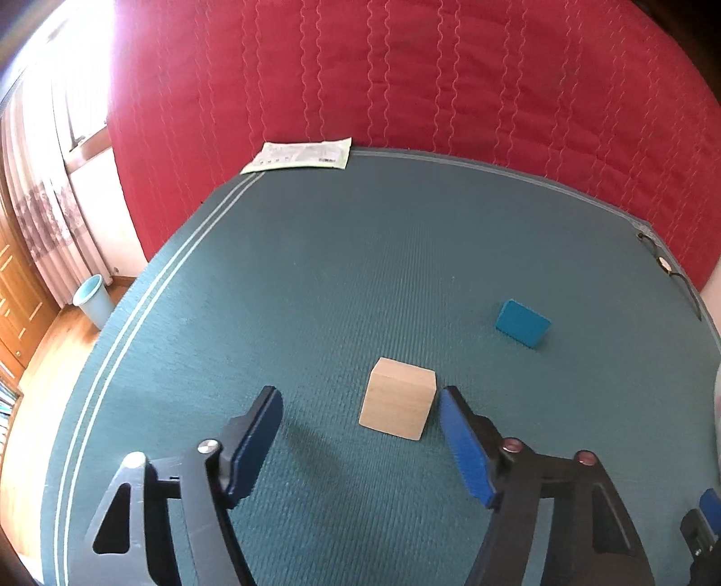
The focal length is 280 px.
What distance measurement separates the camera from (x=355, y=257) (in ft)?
0.65

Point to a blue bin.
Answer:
(93, 300)

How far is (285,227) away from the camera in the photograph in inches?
8.84

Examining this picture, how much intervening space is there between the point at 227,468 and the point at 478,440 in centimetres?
7.4

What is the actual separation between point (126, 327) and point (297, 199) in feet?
0.65

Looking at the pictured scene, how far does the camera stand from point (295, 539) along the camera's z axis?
86mm

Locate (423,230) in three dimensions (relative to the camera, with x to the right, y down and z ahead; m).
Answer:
(0.051, -0.073, 0.223)

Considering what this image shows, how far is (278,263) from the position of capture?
0.19 metres

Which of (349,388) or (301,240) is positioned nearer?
(349,388)

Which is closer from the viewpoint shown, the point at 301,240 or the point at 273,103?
the point at 301,240

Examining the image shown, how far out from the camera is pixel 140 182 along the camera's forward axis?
428 millimetres

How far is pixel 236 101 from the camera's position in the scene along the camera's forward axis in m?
0.32

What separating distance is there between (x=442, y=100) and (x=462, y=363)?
1.242ft

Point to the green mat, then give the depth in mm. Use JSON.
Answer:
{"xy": [316, 280], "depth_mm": 183}

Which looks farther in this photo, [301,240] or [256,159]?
[256,159]

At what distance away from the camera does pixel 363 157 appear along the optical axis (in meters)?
0.34

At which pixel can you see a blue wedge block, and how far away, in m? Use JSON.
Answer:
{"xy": [523, 322], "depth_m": 0.141}

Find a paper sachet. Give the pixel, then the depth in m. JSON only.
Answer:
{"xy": [300, 156], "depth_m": 0.329}

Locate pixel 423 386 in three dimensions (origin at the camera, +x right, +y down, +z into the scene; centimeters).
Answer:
(2.6, 2.9, 11.2)

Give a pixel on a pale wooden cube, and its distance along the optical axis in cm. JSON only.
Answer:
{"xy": [399, 410], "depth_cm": 11.5}

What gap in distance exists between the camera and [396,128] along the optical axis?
0.34m

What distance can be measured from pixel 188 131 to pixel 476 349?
56.5 centimetres
